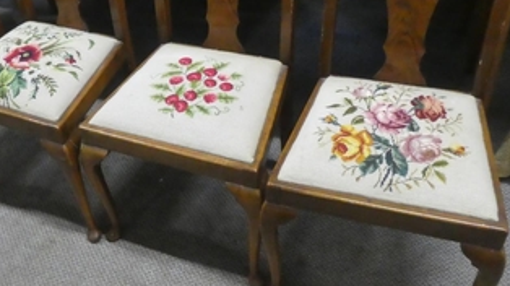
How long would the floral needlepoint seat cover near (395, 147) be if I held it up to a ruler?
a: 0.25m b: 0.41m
b: 0.41m
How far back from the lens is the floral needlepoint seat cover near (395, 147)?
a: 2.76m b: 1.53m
b: 1.53m
